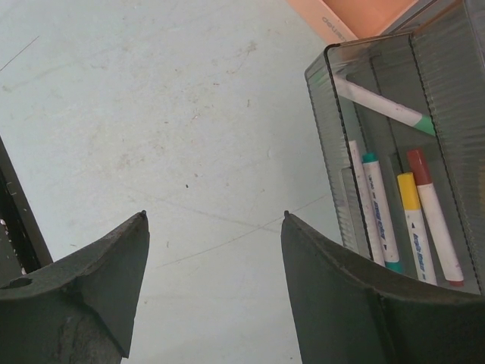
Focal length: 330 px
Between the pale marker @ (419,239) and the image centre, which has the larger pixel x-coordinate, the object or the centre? The object
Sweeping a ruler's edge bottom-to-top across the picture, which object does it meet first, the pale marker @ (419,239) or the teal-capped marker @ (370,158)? The pale marker
